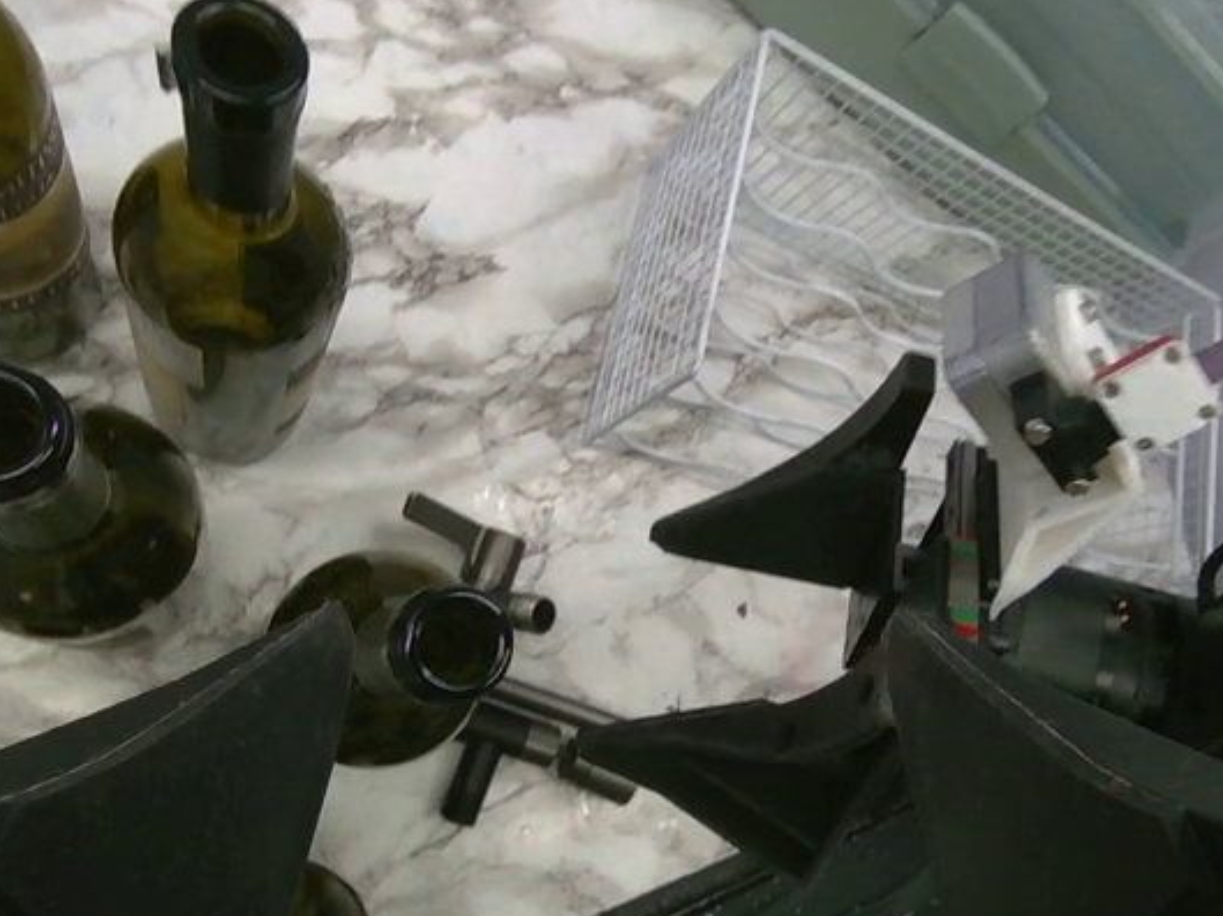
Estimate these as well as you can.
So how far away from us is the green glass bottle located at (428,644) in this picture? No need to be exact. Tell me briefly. Approximately 205 millimetres.
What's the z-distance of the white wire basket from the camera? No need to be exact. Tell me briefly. Somewhere near 656 millimetres.
